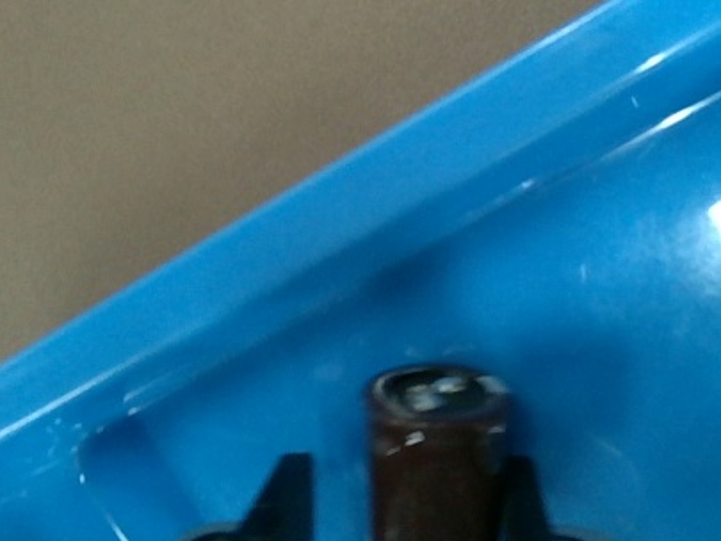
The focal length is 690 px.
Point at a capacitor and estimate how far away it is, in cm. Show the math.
Position in the image: (438, 417)
Opposite edges: (373, 520), (498, 521)
Apparent size = √((498 - 373)² + (521 - 520)²) = 125 px
Physical size ≈ 2.4 cm
Distance = focal length · physical size / apparent size = 690 · 2.4 / 125 = 13.2 cm
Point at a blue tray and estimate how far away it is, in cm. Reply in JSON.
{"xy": [577, 230], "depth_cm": 13.9}
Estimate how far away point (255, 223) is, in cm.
11.6
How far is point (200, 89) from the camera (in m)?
0.147
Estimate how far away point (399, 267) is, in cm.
14.5
